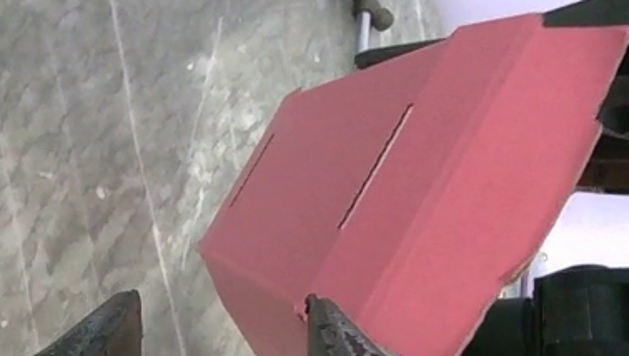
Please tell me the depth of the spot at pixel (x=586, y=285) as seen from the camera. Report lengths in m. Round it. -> 0.51 metres
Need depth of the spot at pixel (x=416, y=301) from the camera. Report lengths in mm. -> 140 millimetres
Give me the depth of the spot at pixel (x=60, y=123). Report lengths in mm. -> 301 millimetres
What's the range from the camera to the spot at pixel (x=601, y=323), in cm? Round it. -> 50 centimetres
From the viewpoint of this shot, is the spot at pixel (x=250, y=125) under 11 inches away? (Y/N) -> N
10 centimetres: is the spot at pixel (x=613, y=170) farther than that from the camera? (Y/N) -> Y
